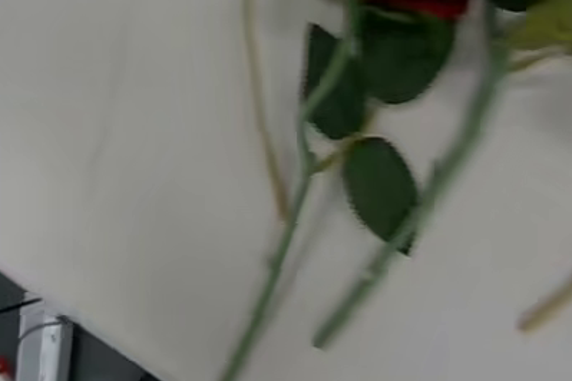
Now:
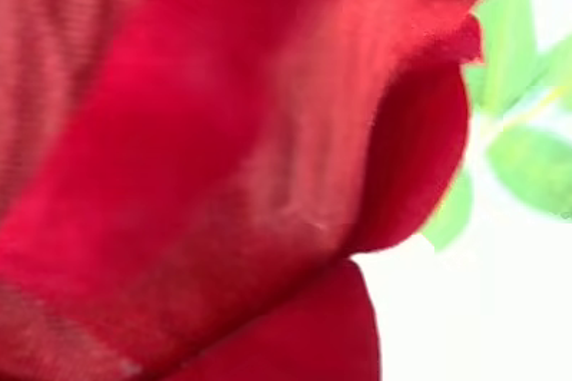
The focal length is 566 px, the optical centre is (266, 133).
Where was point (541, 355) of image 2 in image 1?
out of view
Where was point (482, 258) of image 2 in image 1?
out of view
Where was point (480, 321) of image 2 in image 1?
out of view
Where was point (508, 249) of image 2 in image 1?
out of view
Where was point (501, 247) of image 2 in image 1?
out of view
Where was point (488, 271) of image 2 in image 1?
out of view
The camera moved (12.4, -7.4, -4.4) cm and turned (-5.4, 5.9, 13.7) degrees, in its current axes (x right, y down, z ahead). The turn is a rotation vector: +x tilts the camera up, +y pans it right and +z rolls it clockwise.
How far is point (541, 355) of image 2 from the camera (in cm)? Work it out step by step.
In image 1: out of view, so can't triangulate
Estimated depth: about 25.1 cm
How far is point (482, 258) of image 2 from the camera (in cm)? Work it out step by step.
In image 1: out of view, so can't triangulate
Estimated depth: about 24.7 cm
